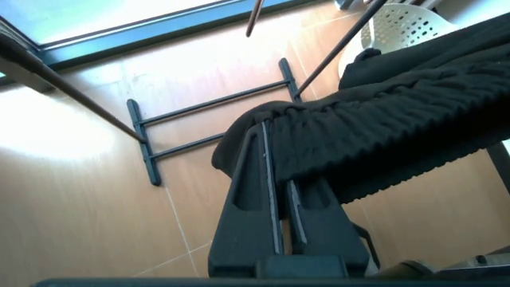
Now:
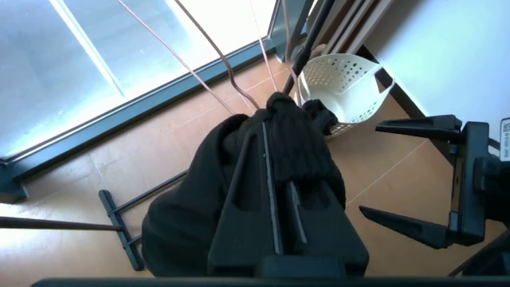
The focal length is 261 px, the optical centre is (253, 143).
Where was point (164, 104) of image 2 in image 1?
[207, 25]
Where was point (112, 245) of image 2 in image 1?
[133, 154]
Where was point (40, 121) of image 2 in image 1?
[77, 11]
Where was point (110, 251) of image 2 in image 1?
[130, 159]
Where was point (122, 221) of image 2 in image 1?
[146, 134]
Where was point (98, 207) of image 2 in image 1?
[124, 115]
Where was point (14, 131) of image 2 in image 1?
[51, 15]
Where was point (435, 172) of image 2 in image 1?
[471, 161]
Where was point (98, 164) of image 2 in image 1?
[129, 73]
